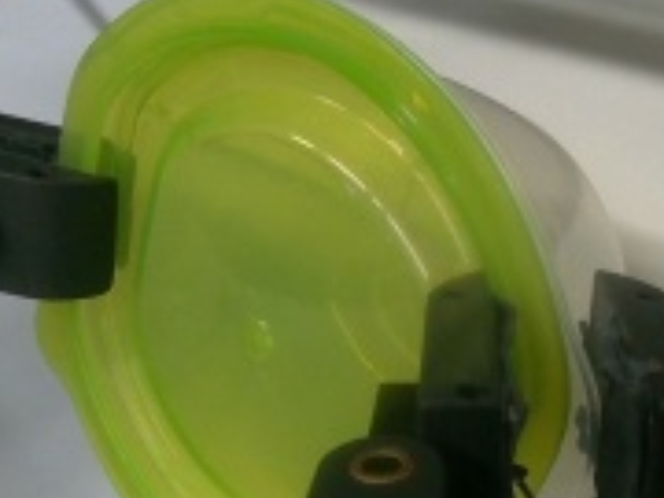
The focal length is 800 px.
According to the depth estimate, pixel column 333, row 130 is 119 millimetres from the camera.
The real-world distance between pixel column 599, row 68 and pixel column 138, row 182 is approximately 159 millimetres.
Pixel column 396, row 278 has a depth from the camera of 121 millimetres.
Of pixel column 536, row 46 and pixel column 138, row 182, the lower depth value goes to pixel column 138, row 182.
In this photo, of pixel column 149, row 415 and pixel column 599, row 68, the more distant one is pixel column 599, row 68.
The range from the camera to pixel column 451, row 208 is 108 millimetres.
